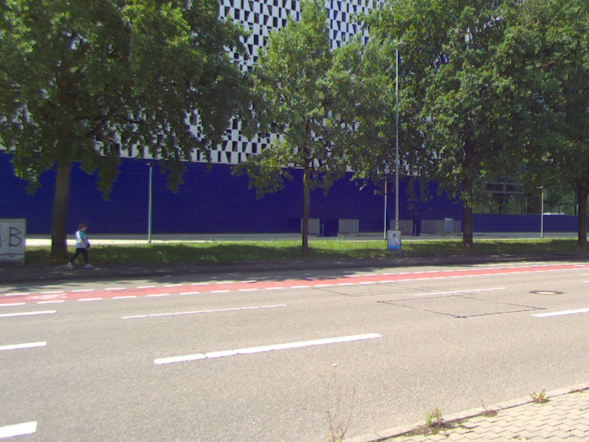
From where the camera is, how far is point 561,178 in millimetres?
30257

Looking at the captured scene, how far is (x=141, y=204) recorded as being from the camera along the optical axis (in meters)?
34.8

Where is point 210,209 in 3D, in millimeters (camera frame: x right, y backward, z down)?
(-5731, -36485, -745)

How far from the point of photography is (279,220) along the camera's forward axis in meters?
38.5

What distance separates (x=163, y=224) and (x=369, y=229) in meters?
16.0

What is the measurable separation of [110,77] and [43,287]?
292 inches

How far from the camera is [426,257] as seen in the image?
22.9 metres

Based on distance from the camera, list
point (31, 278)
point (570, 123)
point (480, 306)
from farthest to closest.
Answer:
point (570, 123) > point (31, 278) > point (480, 306)

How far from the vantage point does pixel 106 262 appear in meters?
19.3

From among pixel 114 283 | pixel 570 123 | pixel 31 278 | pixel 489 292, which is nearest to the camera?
pixel 489 292

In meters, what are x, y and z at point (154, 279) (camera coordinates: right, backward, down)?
(-3.85, -14.99, 1.57)

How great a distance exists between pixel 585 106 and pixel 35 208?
35.1m

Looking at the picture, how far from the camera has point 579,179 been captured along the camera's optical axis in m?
30.2

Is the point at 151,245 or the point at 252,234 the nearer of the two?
the point at 151,245

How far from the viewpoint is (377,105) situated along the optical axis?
74.0 ft

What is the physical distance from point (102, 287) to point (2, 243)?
7.66 m

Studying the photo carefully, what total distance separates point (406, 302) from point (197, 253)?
13.9 m

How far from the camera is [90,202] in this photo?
33667 millimetres

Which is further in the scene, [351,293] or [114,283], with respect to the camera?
[114,283]

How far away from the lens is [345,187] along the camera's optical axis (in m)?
40.6

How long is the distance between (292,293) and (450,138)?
16.2 metres

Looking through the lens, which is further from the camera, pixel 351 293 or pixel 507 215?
pixel 507 215

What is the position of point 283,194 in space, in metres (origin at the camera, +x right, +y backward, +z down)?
(-0.73, -38.54, -1.92)
